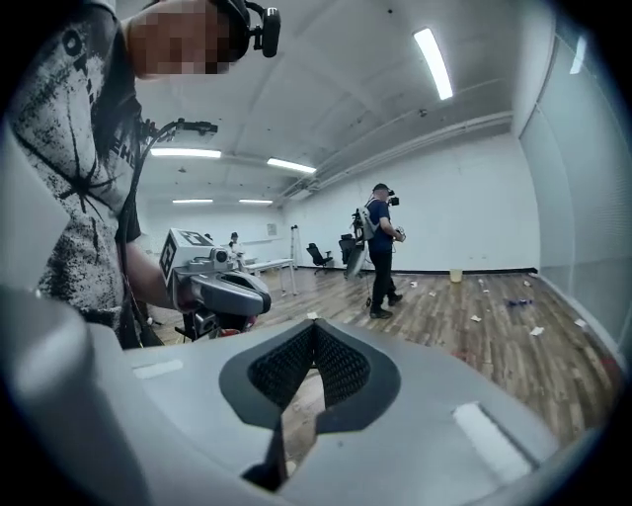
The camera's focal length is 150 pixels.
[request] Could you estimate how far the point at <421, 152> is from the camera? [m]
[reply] 2.56 m.
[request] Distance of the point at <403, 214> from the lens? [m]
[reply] 3.11 m.
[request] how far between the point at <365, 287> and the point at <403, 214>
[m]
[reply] 1.87 m.
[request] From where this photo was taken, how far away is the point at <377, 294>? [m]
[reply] 1.70 m.
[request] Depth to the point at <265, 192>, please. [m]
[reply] 5.24 m.
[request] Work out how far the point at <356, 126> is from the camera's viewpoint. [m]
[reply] 3.01 m.
